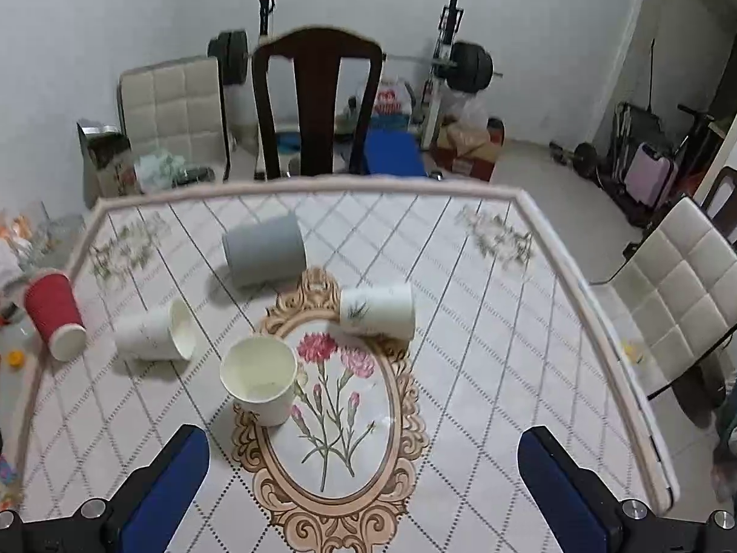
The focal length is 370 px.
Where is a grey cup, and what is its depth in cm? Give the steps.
Pixel: (269, 250)
Edge pixels: (228, 263), (303, 241)
Apparent size = √((303 - 228)² + (263 - 241)²) = 78 px
Real size ≈ 9.9 cm
Depth = focal length × real size / apparent size = 370 × 9.9 / 78 = 47.0 cm
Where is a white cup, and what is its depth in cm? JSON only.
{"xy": [161, 332], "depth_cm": 37.4}
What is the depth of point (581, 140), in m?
2.486
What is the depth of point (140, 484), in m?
0.080
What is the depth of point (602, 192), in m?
2.380
